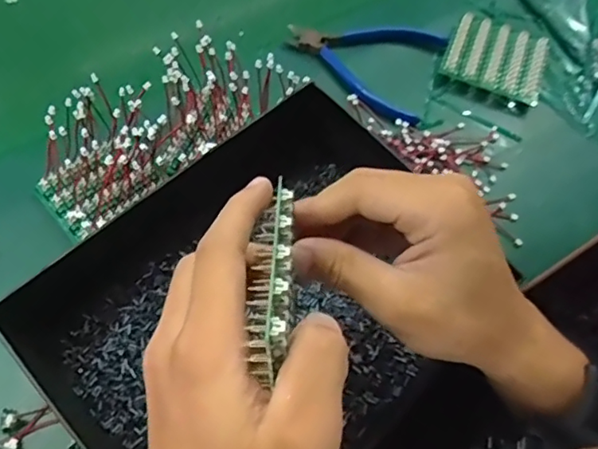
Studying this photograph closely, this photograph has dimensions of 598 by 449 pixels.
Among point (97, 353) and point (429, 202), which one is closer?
point (429, 202)

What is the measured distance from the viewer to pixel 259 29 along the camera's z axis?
2.654ft

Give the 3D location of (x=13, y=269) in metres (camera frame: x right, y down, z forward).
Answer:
(-0.201, 0.032, 0.399)

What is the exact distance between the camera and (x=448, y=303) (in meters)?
0.233

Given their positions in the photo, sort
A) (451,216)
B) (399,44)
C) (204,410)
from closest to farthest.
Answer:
(204,410), (451,216), (399,44)

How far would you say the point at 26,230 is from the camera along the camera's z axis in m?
0.419

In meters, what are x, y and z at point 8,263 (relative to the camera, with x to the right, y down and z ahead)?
(-0.206, 0.028, 0.402)

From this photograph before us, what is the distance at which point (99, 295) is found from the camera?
347 mm

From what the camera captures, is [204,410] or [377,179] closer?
[204,410]

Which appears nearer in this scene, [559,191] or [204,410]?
[204,410]

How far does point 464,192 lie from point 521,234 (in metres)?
0.233

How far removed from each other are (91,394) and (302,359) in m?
0.203

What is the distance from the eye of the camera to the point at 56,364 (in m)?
0.336

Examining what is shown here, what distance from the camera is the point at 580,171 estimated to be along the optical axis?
46.7cm

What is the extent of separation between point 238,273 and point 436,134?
0.311 metres

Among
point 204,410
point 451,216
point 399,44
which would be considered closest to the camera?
point 204,410

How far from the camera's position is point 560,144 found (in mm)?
479

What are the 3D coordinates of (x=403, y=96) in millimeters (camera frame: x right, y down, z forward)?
(92, -112, 486)

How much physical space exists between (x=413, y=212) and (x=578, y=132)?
1.099ft

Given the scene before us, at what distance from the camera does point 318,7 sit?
125.3 centimetres

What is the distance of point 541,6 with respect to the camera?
1.810 ft

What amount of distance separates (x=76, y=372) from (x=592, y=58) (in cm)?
50.4
